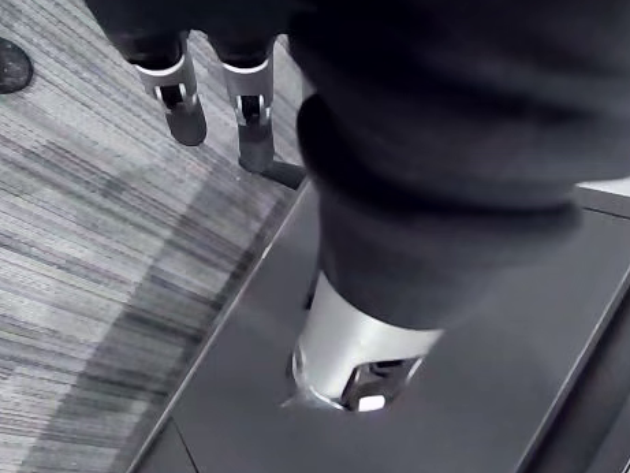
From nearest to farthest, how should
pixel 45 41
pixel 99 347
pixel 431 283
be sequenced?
pixel 431 283 → pixel 45 41 → pixel 99 347

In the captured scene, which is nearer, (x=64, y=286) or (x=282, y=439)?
(x=282, y=439)

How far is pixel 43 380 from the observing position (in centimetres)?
61.8

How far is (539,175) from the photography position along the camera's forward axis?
0.059 meters

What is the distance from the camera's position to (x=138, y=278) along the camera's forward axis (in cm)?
65.1

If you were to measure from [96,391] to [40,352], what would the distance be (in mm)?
116

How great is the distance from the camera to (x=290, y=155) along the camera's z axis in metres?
0.716

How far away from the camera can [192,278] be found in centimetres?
70.5

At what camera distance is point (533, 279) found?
11.04 inches

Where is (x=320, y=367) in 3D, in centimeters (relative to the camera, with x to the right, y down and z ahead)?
(0.1, 3.5, 11.2)

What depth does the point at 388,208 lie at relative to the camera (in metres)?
0.065

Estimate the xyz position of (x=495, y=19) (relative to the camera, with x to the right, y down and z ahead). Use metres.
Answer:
(0.020, -0.024, 0.046)

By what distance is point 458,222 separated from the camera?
6.4 centimetres

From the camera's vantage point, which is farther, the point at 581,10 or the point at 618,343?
the point at 618,343

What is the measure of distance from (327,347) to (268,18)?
0.074 m

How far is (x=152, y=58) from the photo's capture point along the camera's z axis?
4.58 inches

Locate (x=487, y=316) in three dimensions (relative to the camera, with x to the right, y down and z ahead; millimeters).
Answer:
(118, 55, 290)

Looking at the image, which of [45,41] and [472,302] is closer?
[472,302]

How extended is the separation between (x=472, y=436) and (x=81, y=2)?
60.9 centimetres

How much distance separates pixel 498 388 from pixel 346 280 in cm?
23.2

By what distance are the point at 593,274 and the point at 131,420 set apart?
0.736 m

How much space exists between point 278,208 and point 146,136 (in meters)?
0.261

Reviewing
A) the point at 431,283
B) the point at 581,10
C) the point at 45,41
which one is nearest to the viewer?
the point at 581,10
